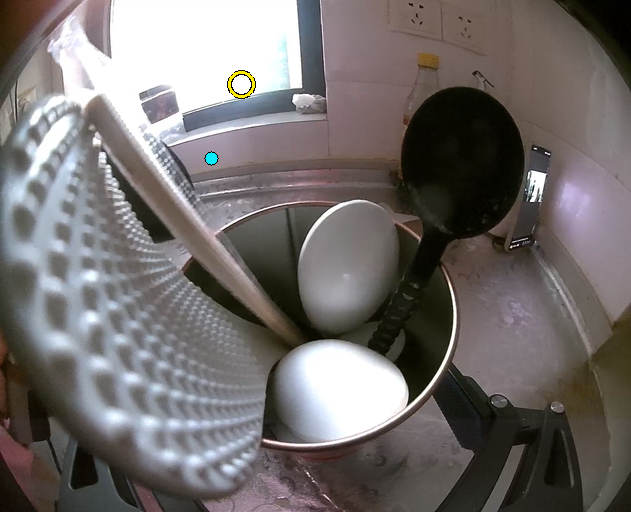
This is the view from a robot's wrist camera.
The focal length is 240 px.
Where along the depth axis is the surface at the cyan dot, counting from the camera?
37.7 cm
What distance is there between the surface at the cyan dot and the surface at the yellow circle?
21.4 cm
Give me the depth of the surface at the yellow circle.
39.8 cm
